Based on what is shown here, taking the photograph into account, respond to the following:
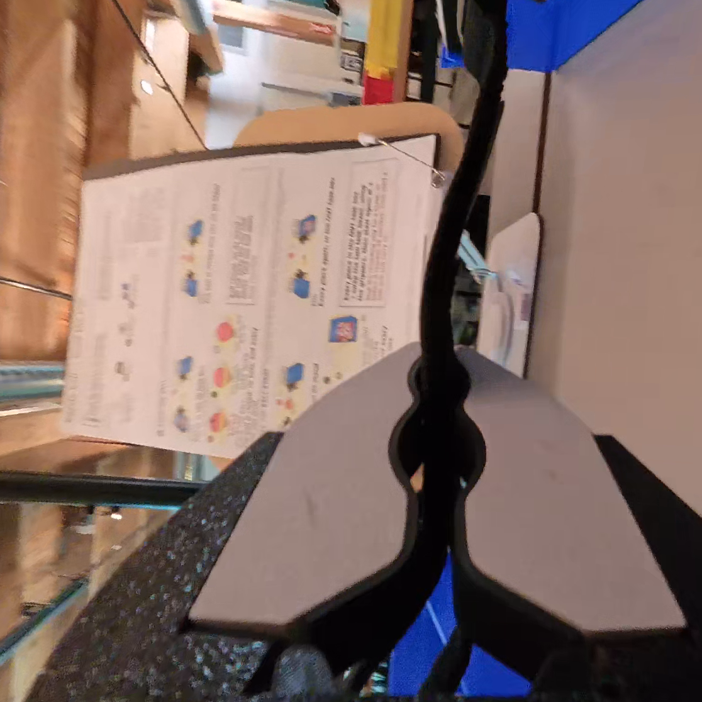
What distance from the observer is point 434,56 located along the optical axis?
180.6 centimetres

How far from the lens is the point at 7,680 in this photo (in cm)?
425.8

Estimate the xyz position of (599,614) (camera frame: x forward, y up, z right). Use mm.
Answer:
(57, -33, 32)

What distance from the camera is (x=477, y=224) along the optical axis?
5.299ft

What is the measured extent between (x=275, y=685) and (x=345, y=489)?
0.031 metres

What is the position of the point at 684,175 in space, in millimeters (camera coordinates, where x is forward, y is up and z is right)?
(245, 92, 175)

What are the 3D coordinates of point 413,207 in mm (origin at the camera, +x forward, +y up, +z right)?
(425, 117, 57)

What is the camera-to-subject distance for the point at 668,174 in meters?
0.259

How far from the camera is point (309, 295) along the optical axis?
46.8 cm

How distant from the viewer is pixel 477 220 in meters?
1.586

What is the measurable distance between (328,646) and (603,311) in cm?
31.1

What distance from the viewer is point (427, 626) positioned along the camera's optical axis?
0.425 metres

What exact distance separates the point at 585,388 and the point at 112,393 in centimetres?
48.4

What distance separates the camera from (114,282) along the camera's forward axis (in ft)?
1.985

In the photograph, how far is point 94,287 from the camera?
628 millimetres
